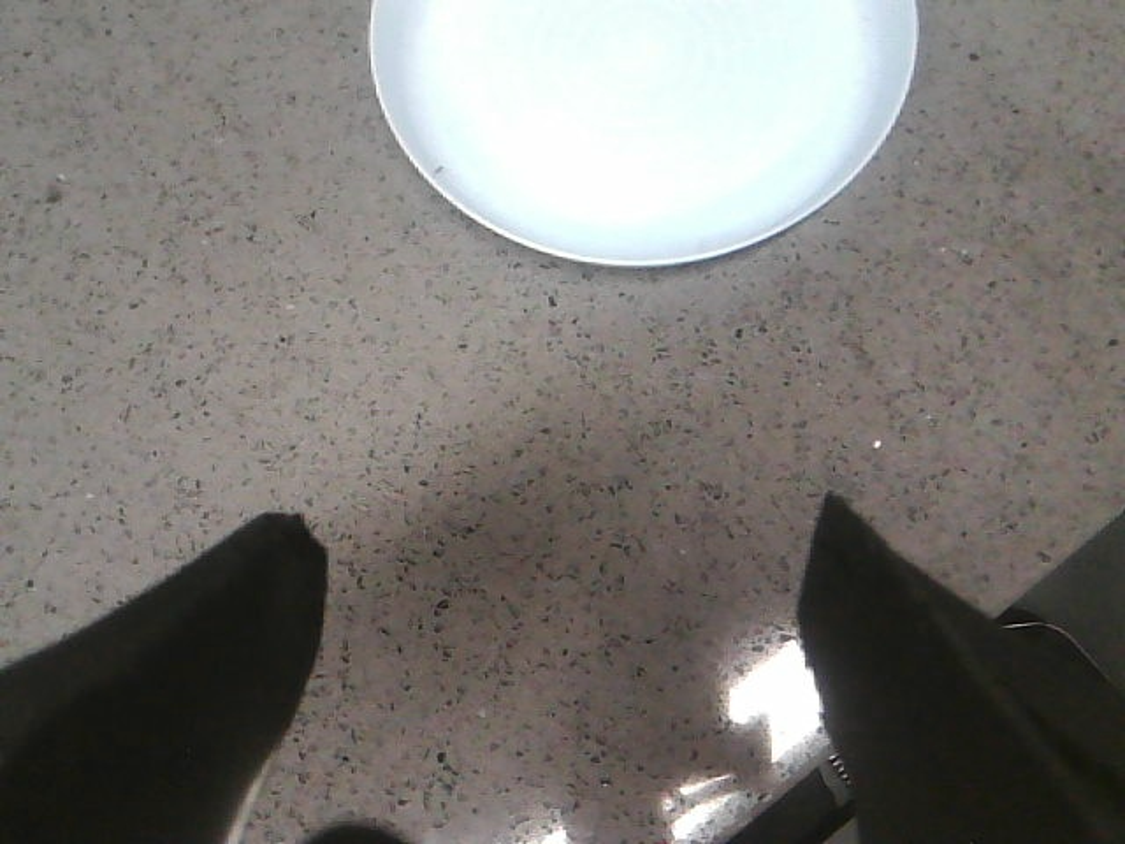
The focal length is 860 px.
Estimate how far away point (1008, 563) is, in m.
0.254
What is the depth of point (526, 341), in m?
0.283
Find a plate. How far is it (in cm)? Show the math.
Location: (630, 132)
Endpoints: (394, 132), (886, 132)
Size in the image = 886 − 394 = 492 px
Physical size ≈ 16.0 cm
Depth = focal length × physical size ÷ size in the image = 860 × 16.0 ÷ 492 = 28.0 cm
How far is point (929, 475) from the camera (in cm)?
26.3
